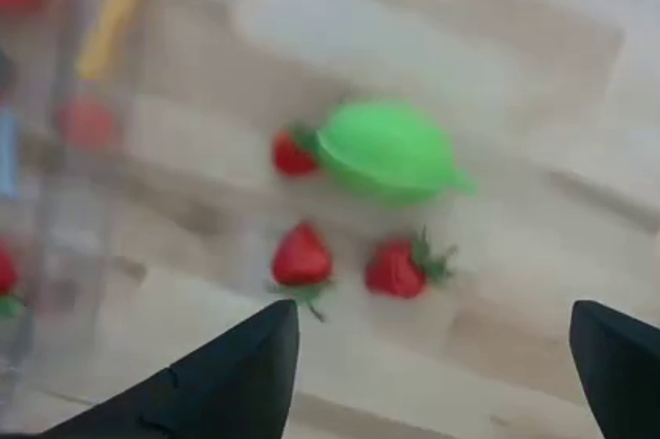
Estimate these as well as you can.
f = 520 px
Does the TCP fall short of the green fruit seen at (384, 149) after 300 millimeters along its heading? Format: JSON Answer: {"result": false}
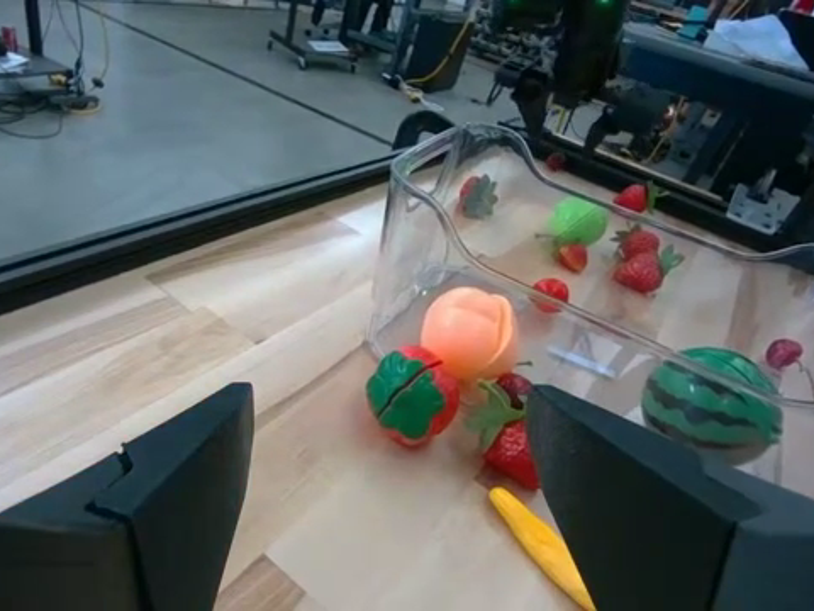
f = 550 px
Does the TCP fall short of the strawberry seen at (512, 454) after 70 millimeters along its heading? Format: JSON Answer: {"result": true}
